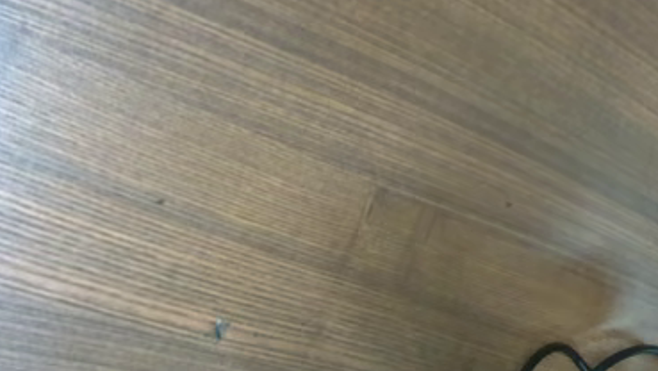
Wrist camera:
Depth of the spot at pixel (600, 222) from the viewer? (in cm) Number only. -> 34.3
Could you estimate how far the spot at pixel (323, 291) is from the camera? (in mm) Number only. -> 292
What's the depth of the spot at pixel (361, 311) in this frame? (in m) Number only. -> 0.298
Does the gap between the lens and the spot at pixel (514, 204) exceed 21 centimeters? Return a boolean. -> True
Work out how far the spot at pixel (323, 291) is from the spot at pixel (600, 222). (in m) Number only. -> 0.182
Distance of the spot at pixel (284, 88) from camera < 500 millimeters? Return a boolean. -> True
